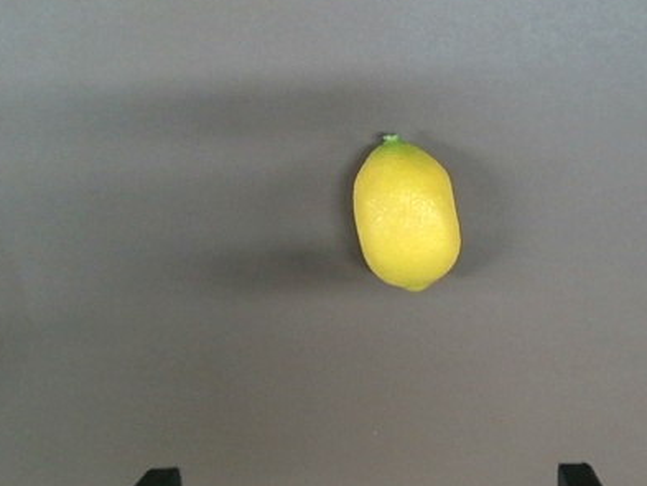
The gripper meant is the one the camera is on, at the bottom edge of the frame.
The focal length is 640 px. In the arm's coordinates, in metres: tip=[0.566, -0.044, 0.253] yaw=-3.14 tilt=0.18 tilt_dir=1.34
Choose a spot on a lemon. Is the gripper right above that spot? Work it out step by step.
Lemon: pixel (407, 226)
Spot straight below the gripper: (406, 242)
Gap right in the picture ≈ 0.001 m
Gap up in the picture ≈ 0.009 m
Picture right, in the arm's axes = (cos(yaw), sin(yaw)) = (cos(-3.14), sin(-3.14)) = (-1.000, -0.002)
Picture up, in the arm's axes = (-sin(yaw), cos(yaw)) = (0.002, -1.000)
Move = gap right × picture right + gap up × picture up = 0.001 × (-1.000, -0.002) + 0.009 × (0.002, -1.000) = (-0.001, -0.009) m
Target = tip + move = (0.566, -0.044) + (-0.001, -0.009) = (0.565, -0.053) m
Length of the move = √((-0.001)² + (-0.009)²) = 0.009 m
Lined up (within 0.02 m)? 0.009 < 0.02, so yes
